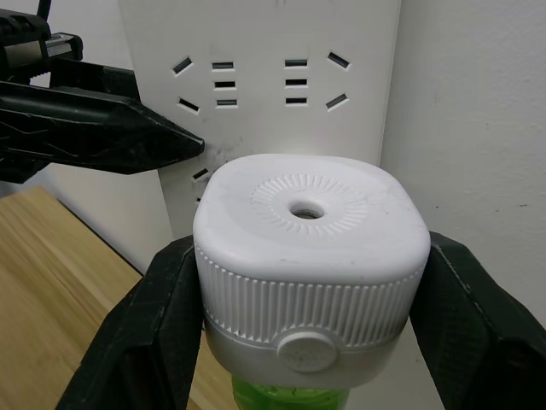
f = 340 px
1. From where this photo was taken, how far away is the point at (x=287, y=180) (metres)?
Close to 0.096 m.
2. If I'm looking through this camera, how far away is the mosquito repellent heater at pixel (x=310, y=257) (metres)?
Somewhere near 0.066 m.
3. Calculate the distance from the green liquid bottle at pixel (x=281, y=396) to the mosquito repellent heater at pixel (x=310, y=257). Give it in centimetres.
Somewhere around 5.3 cm.
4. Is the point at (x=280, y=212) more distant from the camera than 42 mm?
Yes.
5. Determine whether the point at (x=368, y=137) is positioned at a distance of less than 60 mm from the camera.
No.
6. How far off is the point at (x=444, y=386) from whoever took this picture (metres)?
Close to 0.072 m.
